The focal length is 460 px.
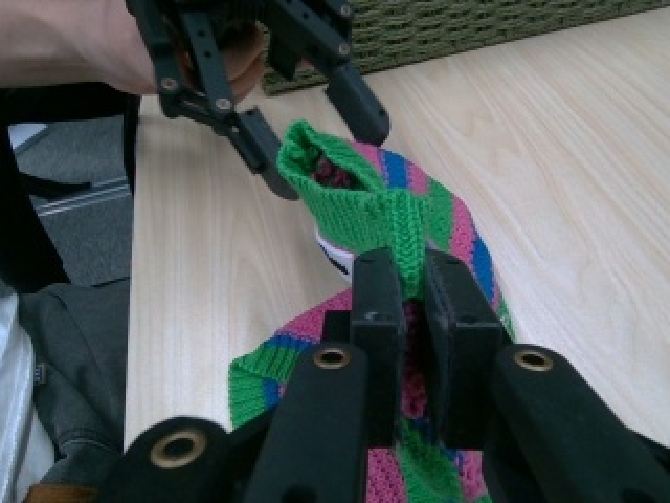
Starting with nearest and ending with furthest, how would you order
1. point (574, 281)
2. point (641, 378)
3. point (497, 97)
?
point (641, 378), point (574, 281), point (497, 97)

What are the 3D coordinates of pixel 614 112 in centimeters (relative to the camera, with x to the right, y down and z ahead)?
(19.8, -9.9, 31.1)

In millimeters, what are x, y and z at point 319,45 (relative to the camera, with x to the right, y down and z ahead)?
(-7, -98, 217)

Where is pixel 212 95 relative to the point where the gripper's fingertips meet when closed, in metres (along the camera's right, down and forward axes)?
(-0.066, -0.072, 0.081)

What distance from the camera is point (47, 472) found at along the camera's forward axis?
29.2 centimetres

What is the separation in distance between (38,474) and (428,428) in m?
0.301

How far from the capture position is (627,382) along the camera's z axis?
199mm

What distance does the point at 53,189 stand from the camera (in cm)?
126.1

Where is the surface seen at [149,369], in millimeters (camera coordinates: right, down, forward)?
(-95, 61, 239)

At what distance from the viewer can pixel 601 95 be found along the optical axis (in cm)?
32.4

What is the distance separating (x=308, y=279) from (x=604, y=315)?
15.5cm

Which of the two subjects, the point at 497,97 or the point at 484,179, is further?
the point at 497,97

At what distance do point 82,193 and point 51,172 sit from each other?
0.194m

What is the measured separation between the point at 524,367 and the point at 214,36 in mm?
212

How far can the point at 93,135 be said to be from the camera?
1496mm

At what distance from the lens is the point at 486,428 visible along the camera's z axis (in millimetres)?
73

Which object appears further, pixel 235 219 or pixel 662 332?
pixel 235 219

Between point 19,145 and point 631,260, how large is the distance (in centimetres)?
170.8

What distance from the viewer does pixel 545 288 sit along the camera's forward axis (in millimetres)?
234

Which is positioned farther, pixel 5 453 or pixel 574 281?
pixel 5 453

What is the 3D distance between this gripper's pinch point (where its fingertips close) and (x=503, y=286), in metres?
0.148

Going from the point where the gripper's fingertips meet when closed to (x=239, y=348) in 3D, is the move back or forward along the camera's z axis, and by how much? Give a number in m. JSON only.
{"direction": "forward", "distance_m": 0.127}

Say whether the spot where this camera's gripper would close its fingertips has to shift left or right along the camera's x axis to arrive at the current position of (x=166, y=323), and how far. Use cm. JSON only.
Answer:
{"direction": "left", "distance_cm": 10.7}

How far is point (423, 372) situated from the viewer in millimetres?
93

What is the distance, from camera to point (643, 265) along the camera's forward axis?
0.234 m

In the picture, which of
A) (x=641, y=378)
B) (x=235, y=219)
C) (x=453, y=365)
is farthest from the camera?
(x=235, y=219)

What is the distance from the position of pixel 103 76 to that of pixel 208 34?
112 millimetres
